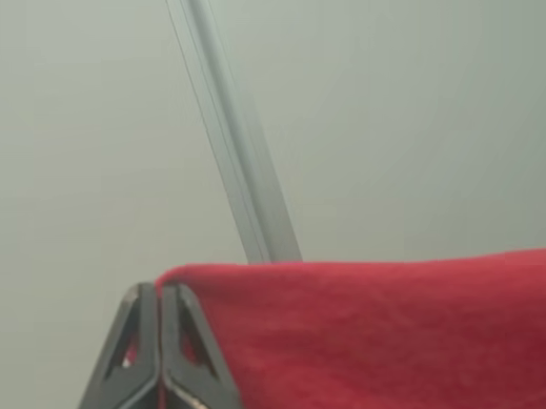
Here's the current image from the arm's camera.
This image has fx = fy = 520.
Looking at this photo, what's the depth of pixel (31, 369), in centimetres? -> Looks like 46.5 cm.
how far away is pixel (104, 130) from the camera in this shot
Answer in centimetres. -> It's roughly 52.8 cm from the lens.
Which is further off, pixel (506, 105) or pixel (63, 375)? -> My answer is pixel (506, 105).
